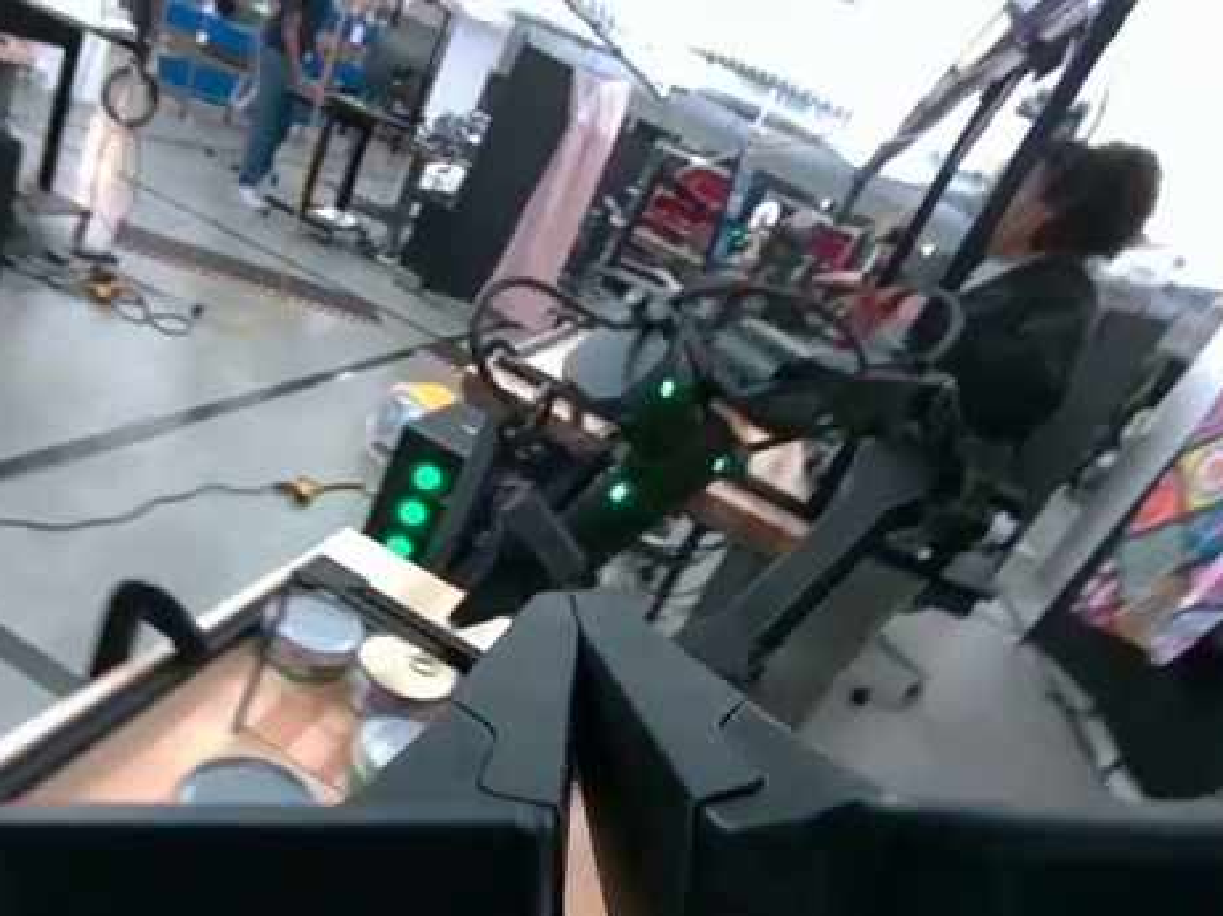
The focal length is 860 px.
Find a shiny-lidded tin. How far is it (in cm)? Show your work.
Location: (314, 625)
Opposite edges: (267, 613), (350, 660)
Size in the image = sqrt((350 - 267)^2 + (660 - 613)^2) = 95 px
Actual size: about 8.3 cm
Depth = focal length * actual size / size in the image = 860 * 8.3 / 95 = 75.1 cm
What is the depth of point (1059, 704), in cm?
379.7
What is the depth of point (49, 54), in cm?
379.0
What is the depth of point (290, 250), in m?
5.492
